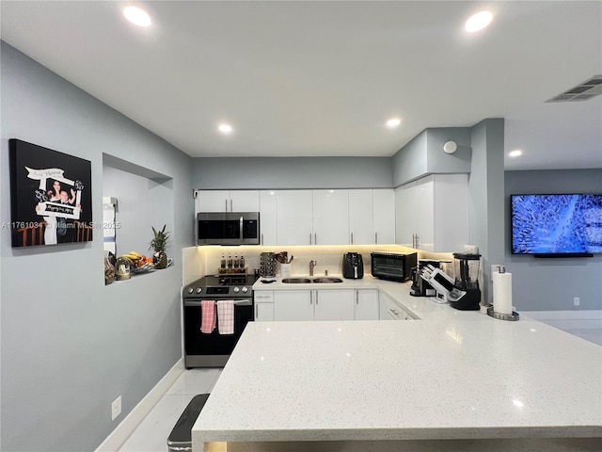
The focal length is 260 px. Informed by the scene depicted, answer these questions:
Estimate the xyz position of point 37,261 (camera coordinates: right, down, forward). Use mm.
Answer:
(-1397, 187, 1391)

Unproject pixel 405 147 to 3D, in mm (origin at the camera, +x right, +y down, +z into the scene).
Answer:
(1209, -905, 3027)

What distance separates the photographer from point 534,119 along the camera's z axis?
2281mm

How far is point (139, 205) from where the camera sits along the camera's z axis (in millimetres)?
3070

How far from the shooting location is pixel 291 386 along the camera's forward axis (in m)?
1.08

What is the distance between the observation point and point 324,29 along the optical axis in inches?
46.4

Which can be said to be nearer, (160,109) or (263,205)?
(160,109)

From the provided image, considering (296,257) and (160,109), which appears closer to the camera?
(160,109)

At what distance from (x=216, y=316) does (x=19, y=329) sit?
193 centimetres

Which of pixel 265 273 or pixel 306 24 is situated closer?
pixel 306 24

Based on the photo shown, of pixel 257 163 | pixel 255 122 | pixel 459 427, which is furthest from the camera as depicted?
pixel 257 163

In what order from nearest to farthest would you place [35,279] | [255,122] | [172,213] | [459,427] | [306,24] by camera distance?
[459,427]
[306,24]
[35,279]
[255,122]
[172,213]

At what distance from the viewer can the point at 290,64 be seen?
4.73 ft

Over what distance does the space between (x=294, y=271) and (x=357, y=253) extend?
96 cm

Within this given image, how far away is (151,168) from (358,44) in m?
2.14

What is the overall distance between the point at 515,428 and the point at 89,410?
2.35 meters

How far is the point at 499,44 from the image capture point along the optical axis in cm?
130

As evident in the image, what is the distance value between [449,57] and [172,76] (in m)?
1.56

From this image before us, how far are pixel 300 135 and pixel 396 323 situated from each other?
1912mm

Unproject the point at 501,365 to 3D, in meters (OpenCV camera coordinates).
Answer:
(0.95, 0.66, 1.24)

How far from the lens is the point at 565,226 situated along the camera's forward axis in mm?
4340

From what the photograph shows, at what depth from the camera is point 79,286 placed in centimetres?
166

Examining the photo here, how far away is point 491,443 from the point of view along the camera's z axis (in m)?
0.99
